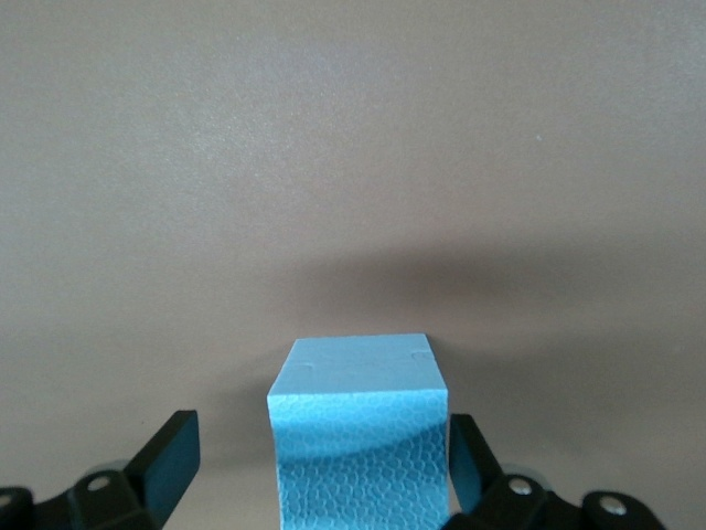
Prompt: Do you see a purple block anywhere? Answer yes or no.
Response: no

Prompt: Depth reading at point column 683, row 301? Answer in a sentence.
Response: The distance from the camera to point column 683, row 301 comes out to 19.0cm.

Prompt: Quick sanity check: the blue block more than 6cm out from the camera? Answer yes or no.
Response: yes

Prompt: Tell me the distance from the camera to point column 376, row 311. Answer in a sentence.
Response: Point column 376, row 311 lies at roughly 19.4cm from the camera.

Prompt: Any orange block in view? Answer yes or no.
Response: no

